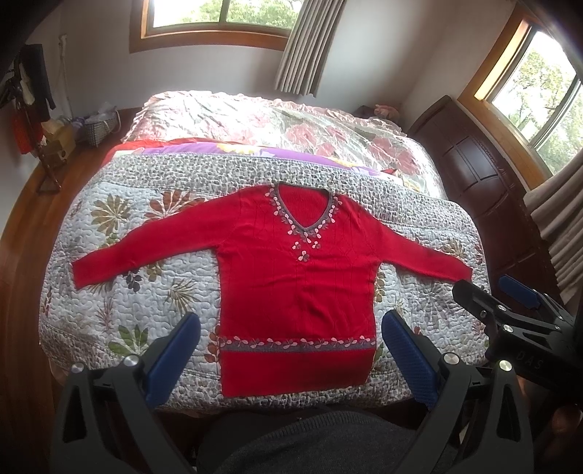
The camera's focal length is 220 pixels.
**Work out how far the red sweater at (x=297, y=292) is from the camera's viewpoint.**
Approx. 52.6cm

**Estimate the distance from the camera to the quilted bedspread at (x=109, y=292).**
Approx. 40.6cm

**Is it the case that pixel (x=466, y=195) is closer to the camera than pixel (x=247, y=288)? Yes or no?**
No

